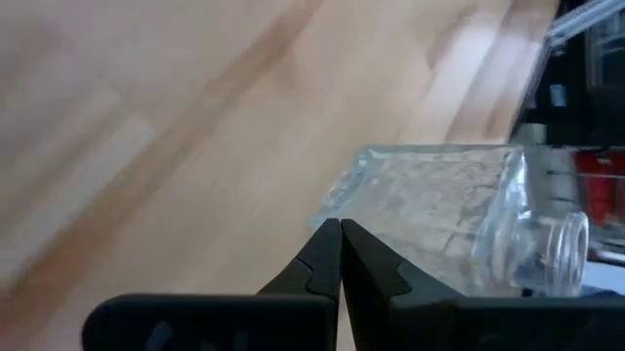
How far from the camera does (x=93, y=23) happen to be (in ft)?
0.27

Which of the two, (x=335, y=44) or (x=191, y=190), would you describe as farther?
(x=335, y=44)

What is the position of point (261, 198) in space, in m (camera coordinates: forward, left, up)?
(0.121, 0.020, -0.008)

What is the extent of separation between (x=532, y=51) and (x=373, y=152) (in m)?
0.31

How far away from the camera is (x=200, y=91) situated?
102 mm

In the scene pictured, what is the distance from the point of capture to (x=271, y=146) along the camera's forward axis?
0.402 ft

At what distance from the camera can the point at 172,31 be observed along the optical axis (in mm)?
94

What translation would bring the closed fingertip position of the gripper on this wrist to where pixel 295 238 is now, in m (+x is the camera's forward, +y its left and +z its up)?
(0.025, 0.018, -0.006)

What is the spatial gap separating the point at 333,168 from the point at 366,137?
0.091 feet

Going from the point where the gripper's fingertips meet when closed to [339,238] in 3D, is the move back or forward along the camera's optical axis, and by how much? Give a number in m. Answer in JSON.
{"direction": "back", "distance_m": 0.022}

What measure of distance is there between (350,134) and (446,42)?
0.12 metres

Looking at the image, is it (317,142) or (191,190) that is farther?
(317,142)

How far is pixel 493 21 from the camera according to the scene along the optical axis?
0.861ft

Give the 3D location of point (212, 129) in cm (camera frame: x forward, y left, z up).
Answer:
(10.6, 3.4, 1.6)

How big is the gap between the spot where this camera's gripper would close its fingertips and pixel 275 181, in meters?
0.04

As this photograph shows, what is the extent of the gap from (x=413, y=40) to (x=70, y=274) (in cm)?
19.0

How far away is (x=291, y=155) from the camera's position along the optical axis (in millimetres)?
129

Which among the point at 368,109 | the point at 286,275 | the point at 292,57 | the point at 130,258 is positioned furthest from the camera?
the point at 368,109

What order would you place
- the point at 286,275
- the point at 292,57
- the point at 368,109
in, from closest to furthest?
the point at 286,275
the point at 292,57
the point at 368,109

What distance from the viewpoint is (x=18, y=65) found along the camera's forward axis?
7.3 centimetres

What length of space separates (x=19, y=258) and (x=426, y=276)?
9.5cm

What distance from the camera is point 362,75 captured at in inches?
6.11

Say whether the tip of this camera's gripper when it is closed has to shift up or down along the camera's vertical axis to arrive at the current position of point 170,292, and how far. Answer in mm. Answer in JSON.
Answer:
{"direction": "down", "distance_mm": 18}

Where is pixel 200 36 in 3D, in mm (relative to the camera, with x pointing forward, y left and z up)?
(100, 36, 45)

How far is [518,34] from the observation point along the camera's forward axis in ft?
1.01

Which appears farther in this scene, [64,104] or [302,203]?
[302,203]

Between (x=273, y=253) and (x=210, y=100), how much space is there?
0.208 feet
